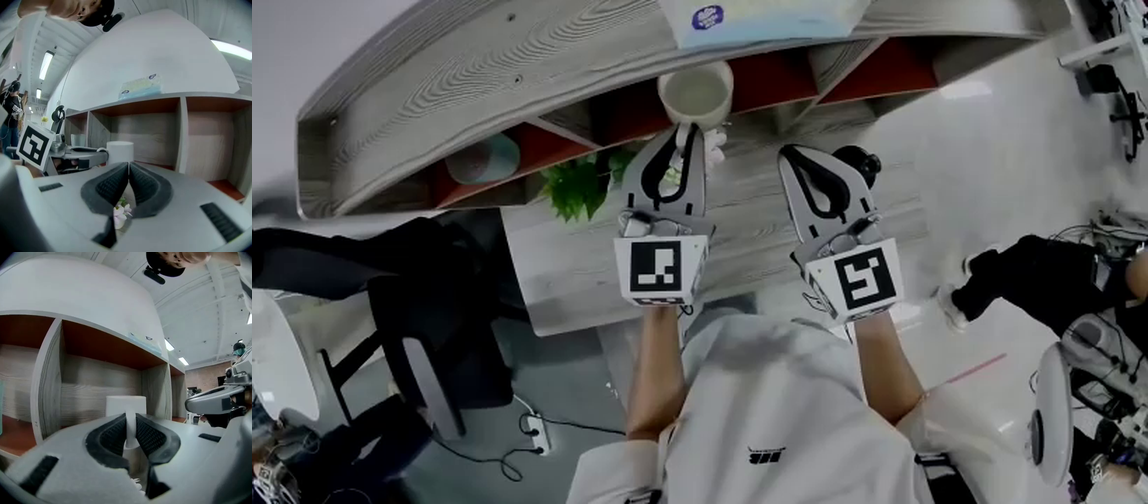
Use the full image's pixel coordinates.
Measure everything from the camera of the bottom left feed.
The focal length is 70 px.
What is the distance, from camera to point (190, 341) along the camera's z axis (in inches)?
77.30

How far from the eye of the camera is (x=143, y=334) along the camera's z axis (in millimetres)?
402

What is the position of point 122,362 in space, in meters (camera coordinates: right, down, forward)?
(-0.011, -0.052, 0.253)

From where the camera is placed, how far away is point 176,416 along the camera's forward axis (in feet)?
1.262

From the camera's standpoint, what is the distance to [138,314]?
421 mm

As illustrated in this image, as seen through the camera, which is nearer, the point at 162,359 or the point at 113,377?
the point at 162,359

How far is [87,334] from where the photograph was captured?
118mm

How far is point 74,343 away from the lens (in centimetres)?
13.8

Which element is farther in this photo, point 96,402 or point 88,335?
point 96,402

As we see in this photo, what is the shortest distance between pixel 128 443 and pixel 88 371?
0.200 m

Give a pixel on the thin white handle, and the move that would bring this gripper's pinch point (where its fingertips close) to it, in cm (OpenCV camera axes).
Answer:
(131, 428), offset (-0.7, 2.2, -1.3)

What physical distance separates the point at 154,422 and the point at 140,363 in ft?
0.673

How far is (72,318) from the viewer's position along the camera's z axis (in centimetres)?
8.2

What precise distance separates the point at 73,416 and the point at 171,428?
21.8 centimetres

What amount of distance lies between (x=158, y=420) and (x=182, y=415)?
1.460ft

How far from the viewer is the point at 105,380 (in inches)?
9.12

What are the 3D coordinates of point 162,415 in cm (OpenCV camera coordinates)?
(12.6, 13.1, 22.5)

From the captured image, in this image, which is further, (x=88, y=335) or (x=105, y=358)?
(x=105, y=358)
